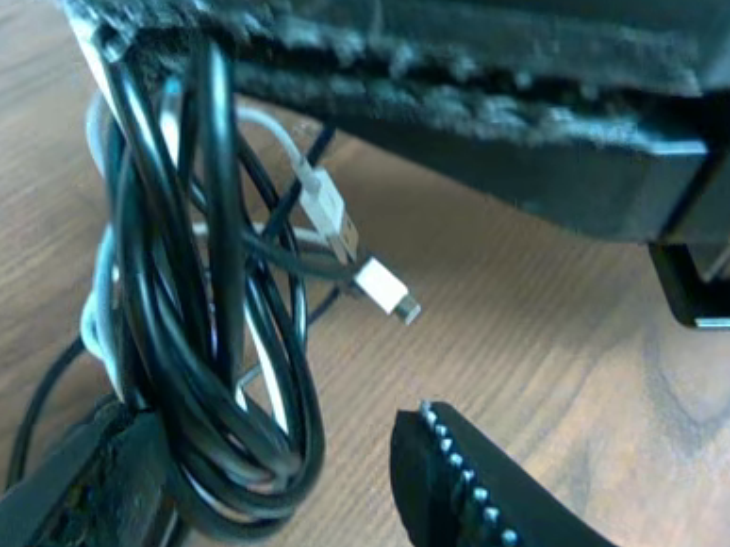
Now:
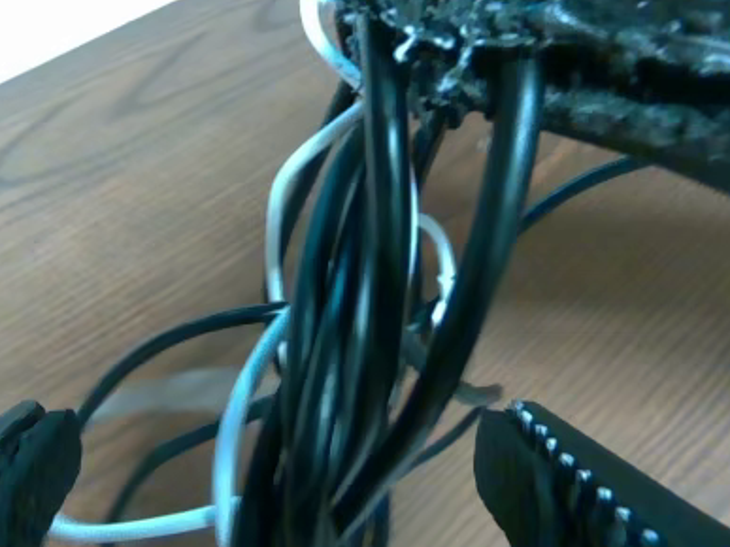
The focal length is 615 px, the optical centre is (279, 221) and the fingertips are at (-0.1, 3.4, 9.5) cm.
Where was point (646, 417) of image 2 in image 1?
[443, 373]
